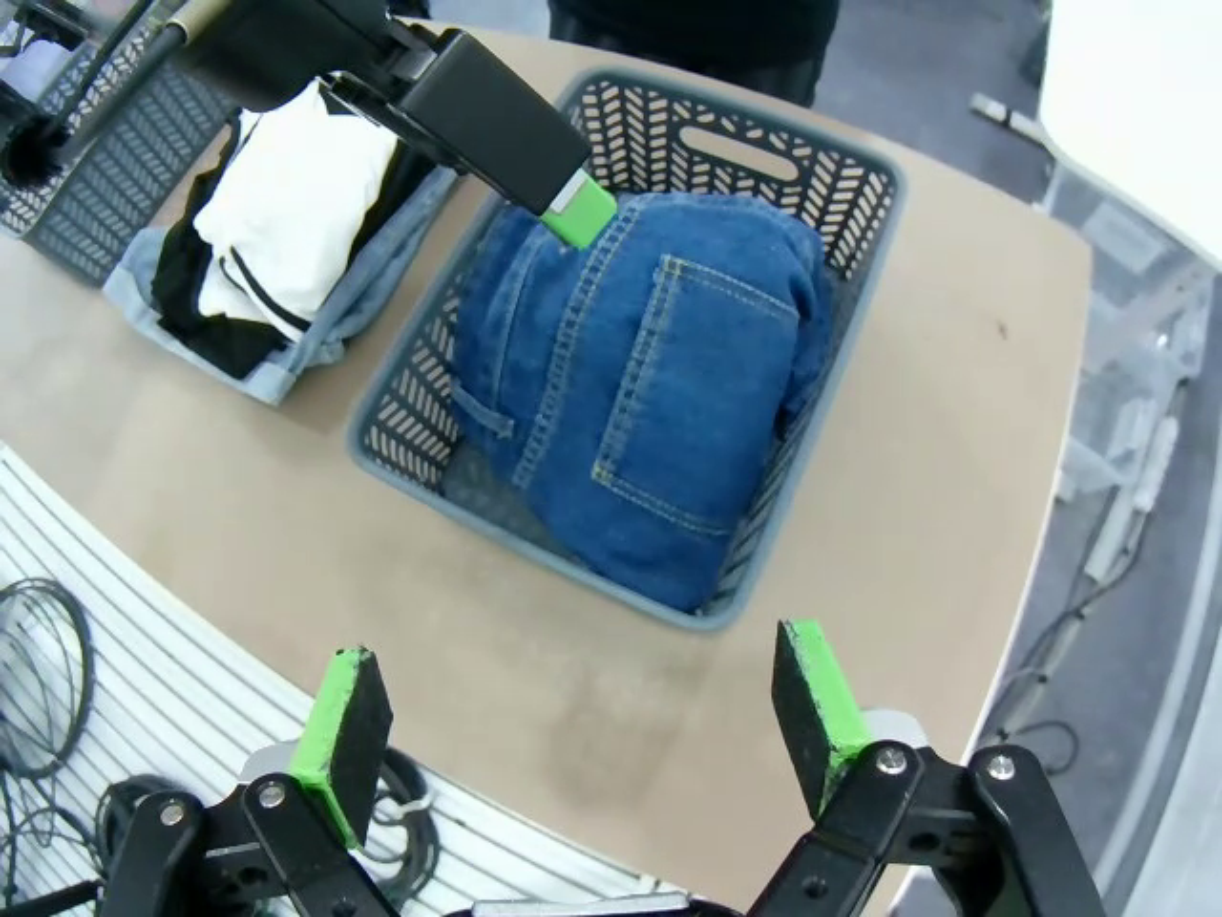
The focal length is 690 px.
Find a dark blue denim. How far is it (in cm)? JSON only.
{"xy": [634, 371], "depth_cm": 35.3}
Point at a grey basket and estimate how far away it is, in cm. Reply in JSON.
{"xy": [842, 190], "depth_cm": 40.9}
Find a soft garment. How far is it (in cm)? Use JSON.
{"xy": [281, 218], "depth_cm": 45.3}
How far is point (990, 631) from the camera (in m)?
0.414
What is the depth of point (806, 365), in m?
0.371
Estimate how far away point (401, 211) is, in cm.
49.7
